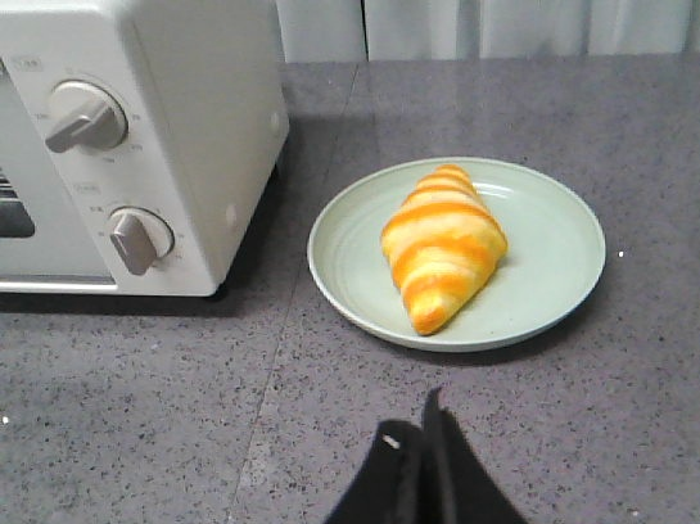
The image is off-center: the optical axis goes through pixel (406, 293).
[request] How far is the bread from the fingertips along the camera's axes (x right, y down, z forward)? Express x, y, z in m as the signed offset from the fingertips to it.
[reply] (0.020, -0.063, 0.277)
